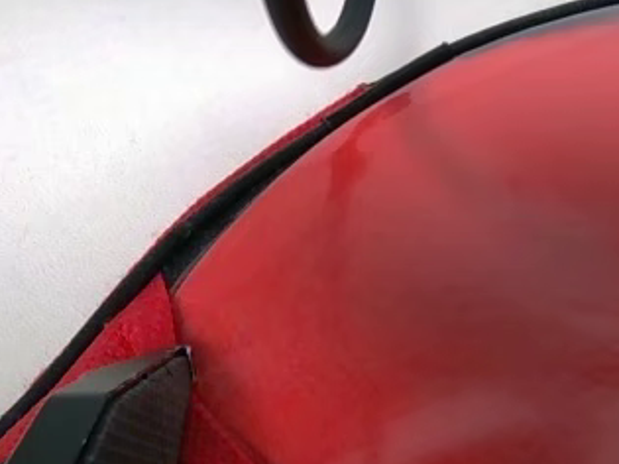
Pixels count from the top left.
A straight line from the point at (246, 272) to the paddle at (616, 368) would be 5.2 cm long.
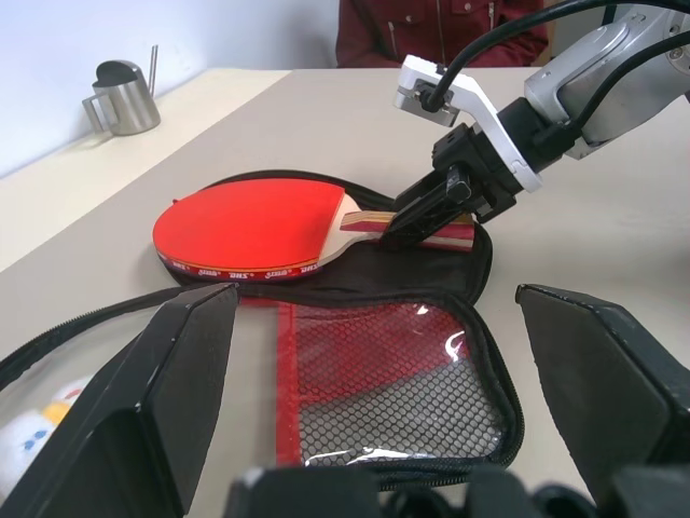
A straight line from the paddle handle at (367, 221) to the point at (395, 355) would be 11.6 cm long.
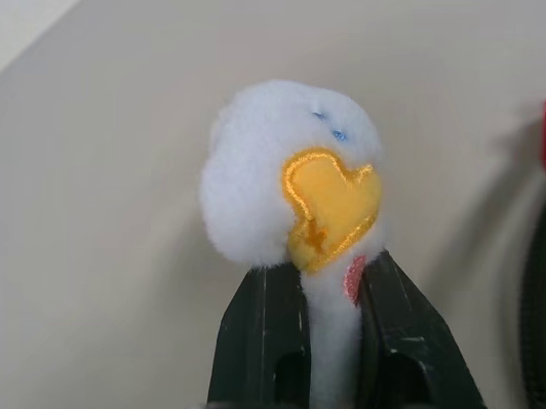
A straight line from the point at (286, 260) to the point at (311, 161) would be 1.9 cm long.
